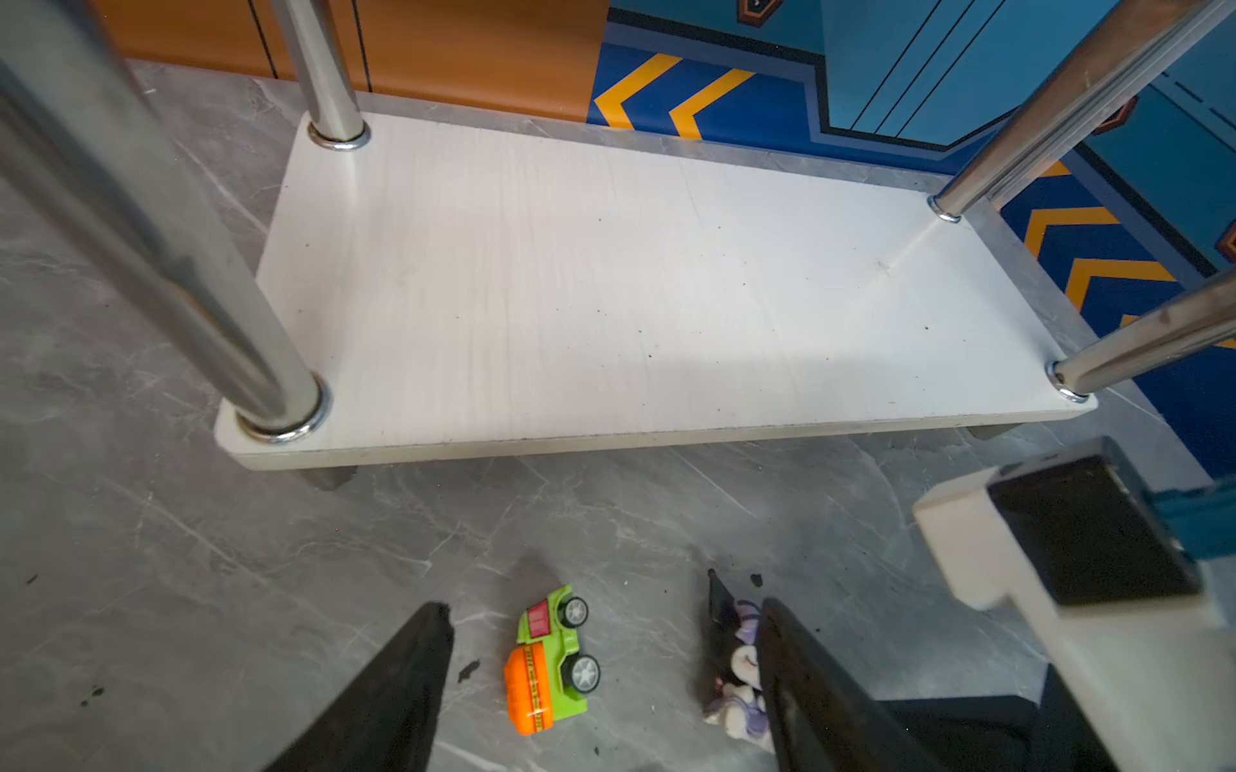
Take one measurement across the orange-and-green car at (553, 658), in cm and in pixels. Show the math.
True size ≈ 3.2 cm
Edge pixels: (504, 668), (581, 653)
Apparent size = sqrt((581 - 504)^2 + (668 - 653)^2) = 78 px
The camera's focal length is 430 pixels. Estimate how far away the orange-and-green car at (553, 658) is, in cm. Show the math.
Distance from the camera = focal length * true size / apparent size = 430 * 3.2 / 78 = 17.6 cm
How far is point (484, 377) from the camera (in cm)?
19.3
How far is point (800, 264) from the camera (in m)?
0.287
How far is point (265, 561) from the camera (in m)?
0.196
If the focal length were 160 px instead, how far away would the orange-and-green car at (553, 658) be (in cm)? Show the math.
Distance from the camera = focal length * true size / apparent size = 160 * 3.2 / 78 = 6.6 cm
